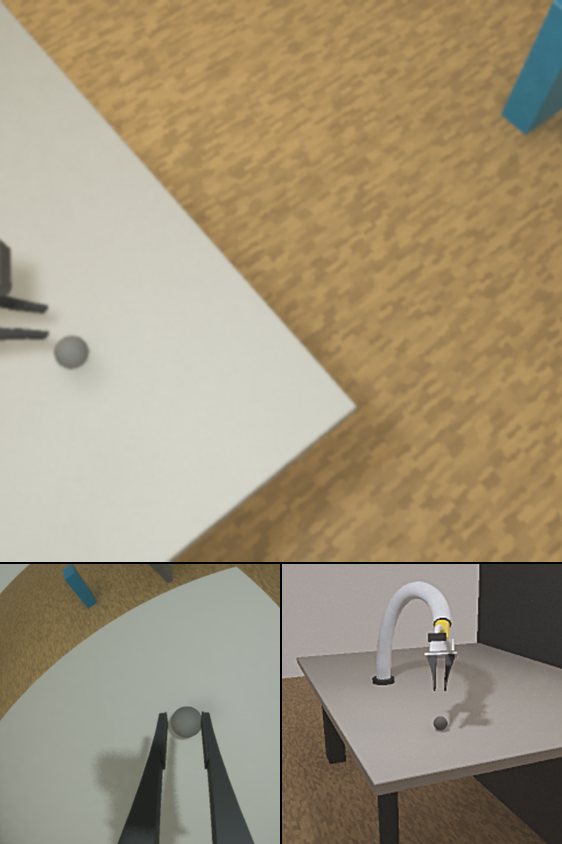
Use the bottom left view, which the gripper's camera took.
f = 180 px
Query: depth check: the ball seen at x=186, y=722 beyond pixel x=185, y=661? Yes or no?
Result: No.
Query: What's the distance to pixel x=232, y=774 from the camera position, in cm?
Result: 20.3 centimetres.
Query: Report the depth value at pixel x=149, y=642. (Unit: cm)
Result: 27.2 centimetres.
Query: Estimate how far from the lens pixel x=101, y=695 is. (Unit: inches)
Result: 11.1 inches.
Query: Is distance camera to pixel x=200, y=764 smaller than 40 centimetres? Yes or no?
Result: Yes.
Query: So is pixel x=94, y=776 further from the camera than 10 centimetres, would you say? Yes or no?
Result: Yes.
